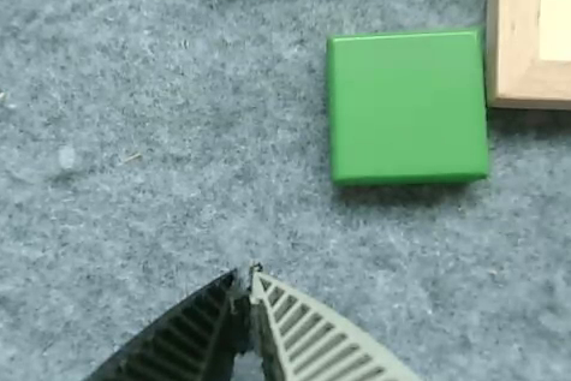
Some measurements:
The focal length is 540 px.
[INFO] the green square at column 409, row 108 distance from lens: 0.124 m
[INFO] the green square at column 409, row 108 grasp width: 0.036 m
